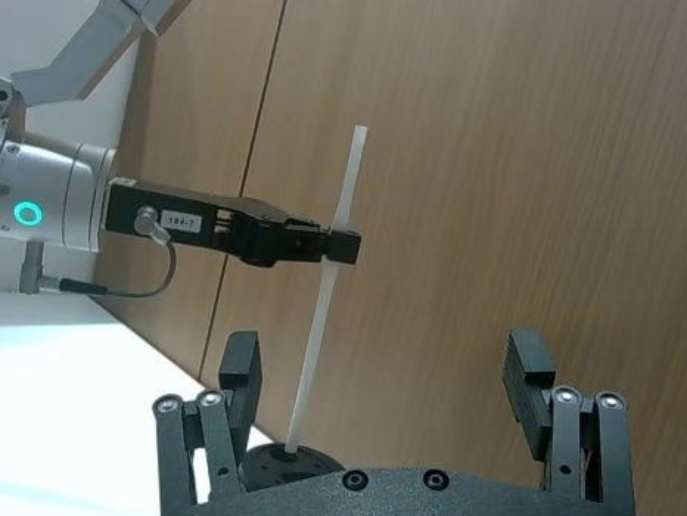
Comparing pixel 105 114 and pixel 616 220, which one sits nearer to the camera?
pixel 616 220

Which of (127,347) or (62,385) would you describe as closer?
(62,385)

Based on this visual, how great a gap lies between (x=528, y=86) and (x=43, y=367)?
2.170 feet

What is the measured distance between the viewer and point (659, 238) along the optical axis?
0.392 metres

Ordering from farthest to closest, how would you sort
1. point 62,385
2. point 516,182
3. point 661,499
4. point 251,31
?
point 251,31 → point 62,385 → point 516,182 → point 661,499

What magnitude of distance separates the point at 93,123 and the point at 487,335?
0.956 m

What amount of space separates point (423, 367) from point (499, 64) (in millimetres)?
281

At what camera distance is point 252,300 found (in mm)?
768

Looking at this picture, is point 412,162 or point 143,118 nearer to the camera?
point 412,162

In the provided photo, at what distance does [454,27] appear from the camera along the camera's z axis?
1.865 feet

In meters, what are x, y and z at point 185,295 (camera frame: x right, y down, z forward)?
(-0.250, 0.060, 0.915)

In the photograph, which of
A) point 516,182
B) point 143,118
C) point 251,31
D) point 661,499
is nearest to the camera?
point 661,499

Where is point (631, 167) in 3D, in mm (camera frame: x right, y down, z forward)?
(206, -65, 413)

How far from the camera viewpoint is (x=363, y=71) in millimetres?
656

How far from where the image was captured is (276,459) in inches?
14.92

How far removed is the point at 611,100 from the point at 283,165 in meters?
0.423

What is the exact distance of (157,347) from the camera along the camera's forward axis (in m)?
0.958

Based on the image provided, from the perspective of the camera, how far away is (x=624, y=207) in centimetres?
41.2

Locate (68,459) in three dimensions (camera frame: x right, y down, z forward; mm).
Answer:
(-258, 189, 538)

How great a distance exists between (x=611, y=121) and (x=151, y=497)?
49.1cm

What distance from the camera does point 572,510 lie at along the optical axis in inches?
4.50

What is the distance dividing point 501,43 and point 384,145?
0.501ft

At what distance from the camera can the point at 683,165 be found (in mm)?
387
